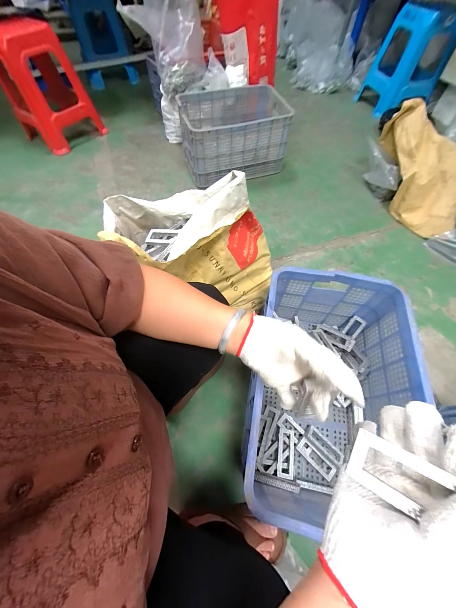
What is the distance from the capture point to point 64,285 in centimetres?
19.6

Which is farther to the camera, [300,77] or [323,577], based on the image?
[300,77]

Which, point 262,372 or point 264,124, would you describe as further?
point 264,124

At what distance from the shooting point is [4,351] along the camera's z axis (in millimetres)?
139

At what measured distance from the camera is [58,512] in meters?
0.14

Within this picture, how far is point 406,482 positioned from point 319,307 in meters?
0.57

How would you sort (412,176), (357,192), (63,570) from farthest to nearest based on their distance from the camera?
1. (357,192)
2. (412,176)
3. (63,570)

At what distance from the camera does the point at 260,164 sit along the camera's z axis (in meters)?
1.22

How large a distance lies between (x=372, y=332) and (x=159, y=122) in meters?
1.81

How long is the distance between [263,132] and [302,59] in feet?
5.30

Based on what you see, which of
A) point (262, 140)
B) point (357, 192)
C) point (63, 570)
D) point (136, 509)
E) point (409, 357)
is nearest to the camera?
point (63, 570)

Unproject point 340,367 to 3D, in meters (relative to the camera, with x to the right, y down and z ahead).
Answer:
(0.135, 0.076, 0.267)

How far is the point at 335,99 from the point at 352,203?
1.28m

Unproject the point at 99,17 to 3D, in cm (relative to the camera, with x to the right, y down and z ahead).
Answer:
(-77.5, -172.7, 134.0)

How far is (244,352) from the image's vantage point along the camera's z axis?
28.4cm

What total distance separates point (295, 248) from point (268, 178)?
0.52 metres

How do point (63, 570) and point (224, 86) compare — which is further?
point (224, 86)

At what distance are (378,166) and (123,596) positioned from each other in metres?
1.60

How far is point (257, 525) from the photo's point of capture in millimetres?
516

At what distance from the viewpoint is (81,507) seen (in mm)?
146

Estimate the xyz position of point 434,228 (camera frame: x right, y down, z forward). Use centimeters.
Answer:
(94.5, -34.7, 101.9)

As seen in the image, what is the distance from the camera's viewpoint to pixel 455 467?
18.2 centimetres

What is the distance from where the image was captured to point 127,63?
1597 millimetres
